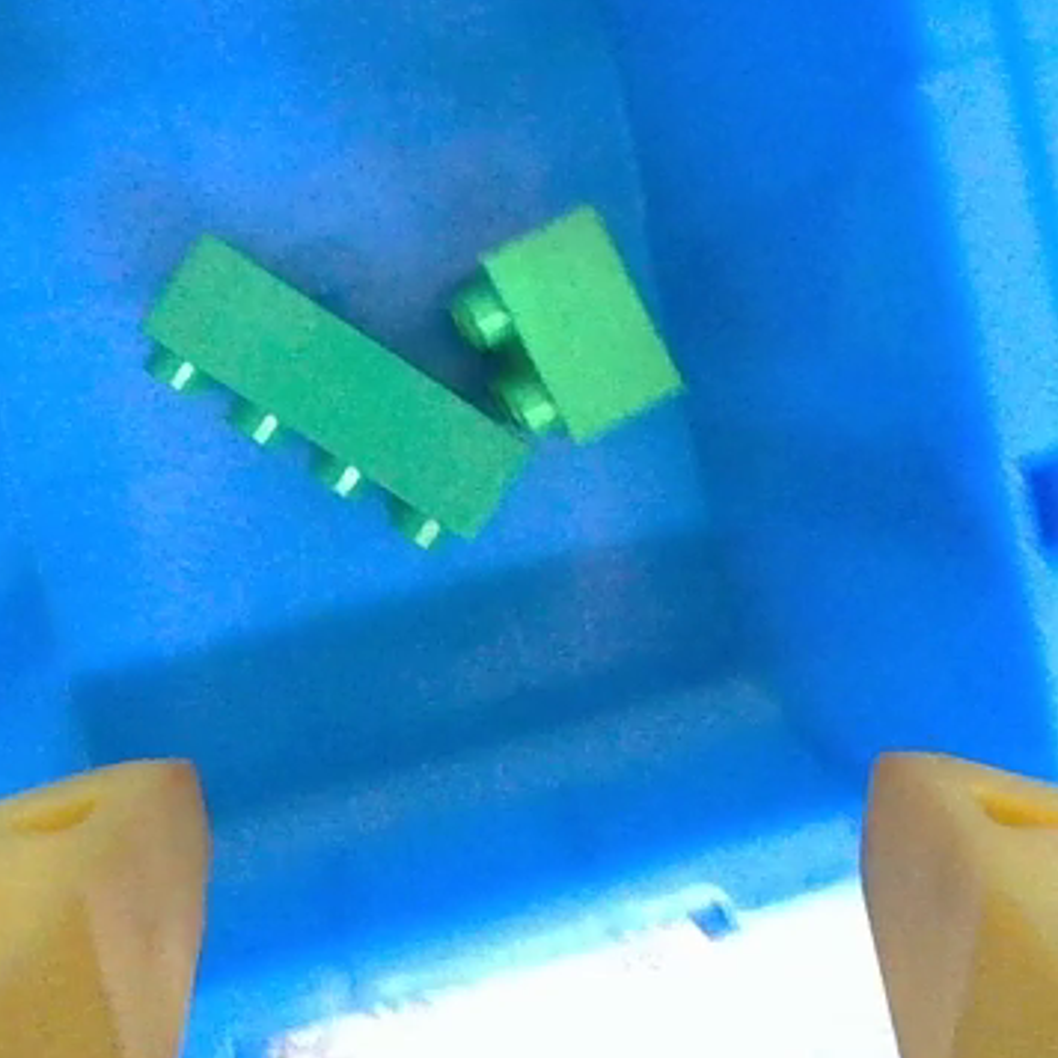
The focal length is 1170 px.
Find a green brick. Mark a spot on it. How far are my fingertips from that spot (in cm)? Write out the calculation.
Where the fingertips would meet: pixel (530, 823), depth: about 9.3 cm
Green brick: pixel (233, 325), depth: about 18.7 cm
Forward = object depth - fingertip depth = 18.7 - 9.3 = 9.4 cm
Right of the fingertips: about -4.6 cm
Down from the fingertips: about -4.5 cm
Distance = sqrt(forward^2 + right^2 + down^2) = sqrt(9.4^2 + (-4.6)^2 + (-4.5)^2) = 11.4 cm
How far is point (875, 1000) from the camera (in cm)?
24.0
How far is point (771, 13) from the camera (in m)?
0.15
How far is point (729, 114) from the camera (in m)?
0.17
